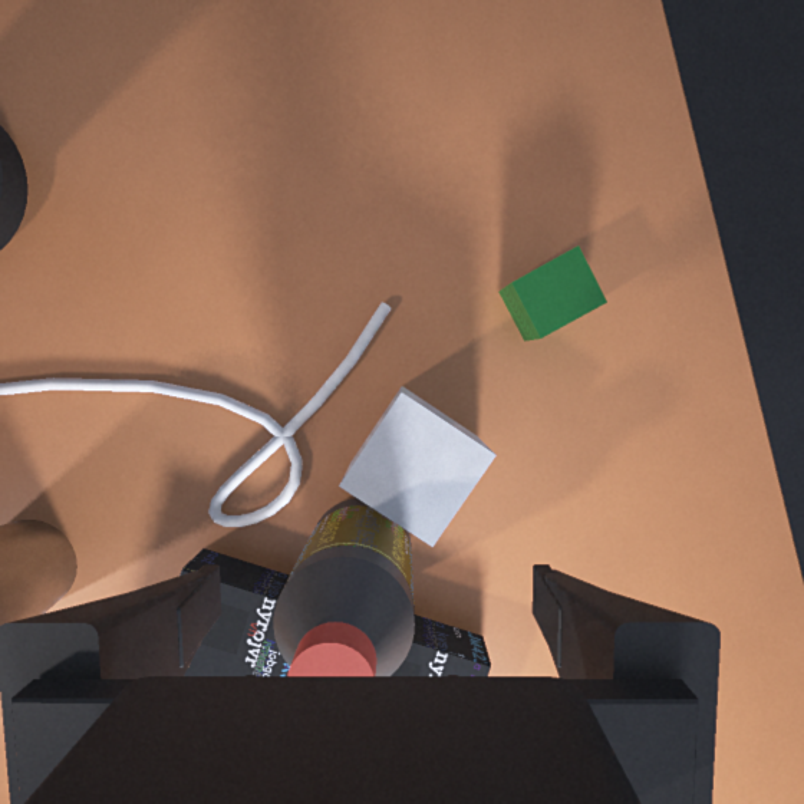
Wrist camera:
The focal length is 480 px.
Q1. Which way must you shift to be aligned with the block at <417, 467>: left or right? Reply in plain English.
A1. Looks like right.

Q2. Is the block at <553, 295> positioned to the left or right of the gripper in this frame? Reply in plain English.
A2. My answer: right.

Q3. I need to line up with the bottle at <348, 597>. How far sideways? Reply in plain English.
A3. From here, 0.5 inches left.

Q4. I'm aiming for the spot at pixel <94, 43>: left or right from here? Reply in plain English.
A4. Left, judging by the image.

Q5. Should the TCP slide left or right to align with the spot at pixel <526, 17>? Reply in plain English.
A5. From what I can see, right.

